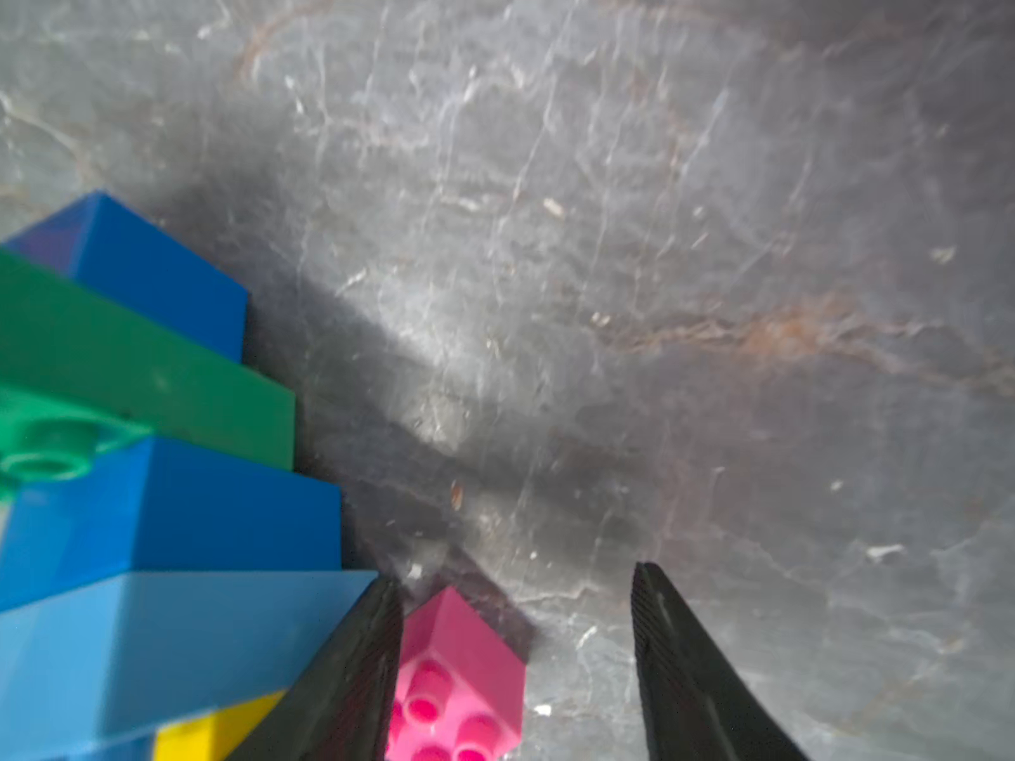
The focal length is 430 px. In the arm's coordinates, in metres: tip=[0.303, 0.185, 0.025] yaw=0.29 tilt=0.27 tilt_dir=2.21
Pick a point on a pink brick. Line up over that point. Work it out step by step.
Pink brick: at (460, 693)
Going straight down, the gripper lands at: (515, 565)
Offset right in the picture ≈ -0.011 m
Offset up in the picture ≈ -0.019 m
Picture right, in the arm's axes = (cos(yaw), sin(yaw)) = (cos(0.29), sin(0.29)) = (0.958, 0.286)
Picture up, in the arm's axes = (-sin(yaw), cos(yaw)) = (-0.286, 0.958)
Move = offset right * picture right + offset up * picture up = -0.011 * (0.958, 0.286) + (-0.019) * (-0.286, 0.958) = (-0.005, -0.021) m
Target = tip + move = (0.303, 0.185) + (-0.005, -0.021) = (0.298, 0.164) m
Length of the move = sqrt((-0.005)^2 + (-0.021)^2) = 0.022 m
Lined up before the move (within 0.02 m)? 0.022 >= 0.02, so no
